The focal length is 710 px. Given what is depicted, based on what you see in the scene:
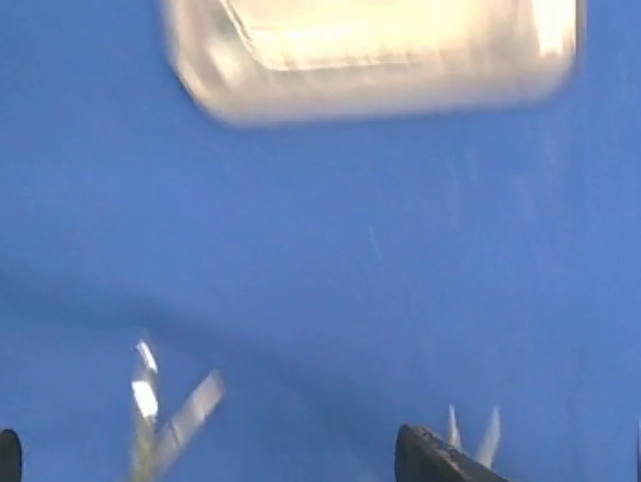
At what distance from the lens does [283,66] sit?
0.416 meters

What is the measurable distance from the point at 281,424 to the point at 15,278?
182 mm

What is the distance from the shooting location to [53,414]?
0.396 metres

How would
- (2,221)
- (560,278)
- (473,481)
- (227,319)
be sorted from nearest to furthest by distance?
(473,481) < (2,221) < (227,319) < (560,278)

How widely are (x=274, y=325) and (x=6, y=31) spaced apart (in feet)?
0.725

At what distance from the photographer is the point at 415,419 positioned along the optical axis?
0.452m

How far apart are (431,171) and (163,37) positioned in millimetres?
175

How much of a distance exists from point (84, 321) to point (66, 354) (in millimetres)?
22

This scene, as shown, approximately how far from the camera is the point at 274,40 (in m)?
0.414

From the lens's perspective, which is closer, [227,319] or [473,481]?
[473,481]

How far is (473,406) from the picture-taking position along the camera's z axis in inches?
18.18

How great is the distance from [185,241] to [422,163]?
15.0 centimetres

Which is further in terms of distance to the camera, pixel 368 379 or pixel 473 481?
pixel 368 379

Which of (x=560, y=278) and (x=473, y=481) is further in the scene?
(x=560, y=278)

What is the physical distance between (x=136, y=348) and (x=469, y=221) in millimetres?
218

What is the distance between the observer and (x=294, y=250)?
16.72 inches

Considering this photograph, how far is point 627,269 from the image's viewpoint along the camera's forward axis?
0.483m

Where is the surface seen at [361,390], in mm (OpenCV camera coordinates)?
(25, 94, 441)

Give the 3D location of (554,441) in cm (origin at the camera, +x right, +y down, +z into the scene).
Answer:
(15.7, 13.5, 47.9)

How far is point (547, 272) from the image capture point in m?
0.468

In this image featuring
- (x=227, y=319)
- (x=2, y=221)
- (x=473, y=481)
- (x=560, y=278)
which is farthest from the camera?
(x=560, y=278)

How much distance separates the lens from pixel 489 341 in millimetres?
461

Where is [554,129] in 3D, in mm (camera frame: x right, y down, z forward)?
(144, -67, 462)
